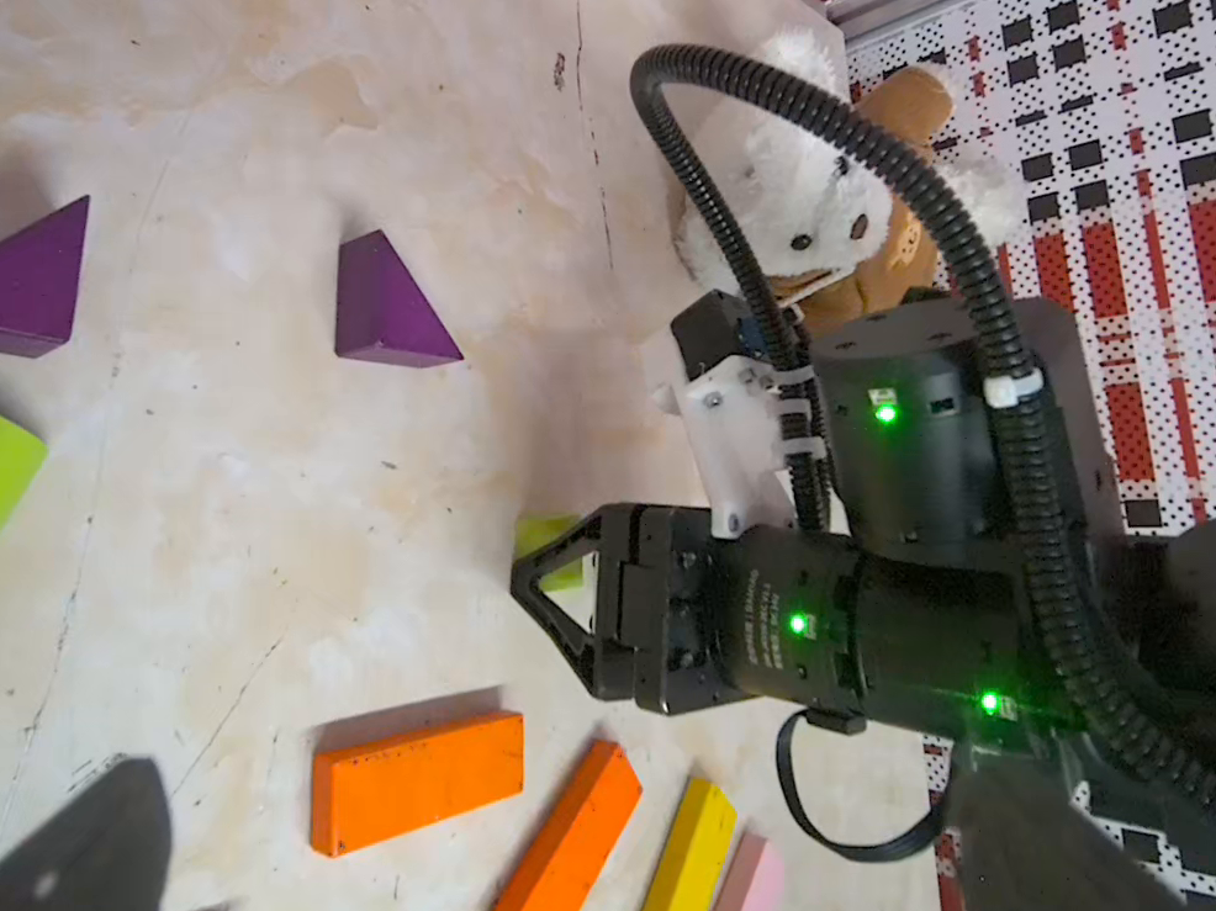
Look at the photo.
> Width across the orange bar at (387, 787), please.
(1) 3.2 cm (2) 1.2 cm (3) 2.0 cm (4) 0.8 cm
1
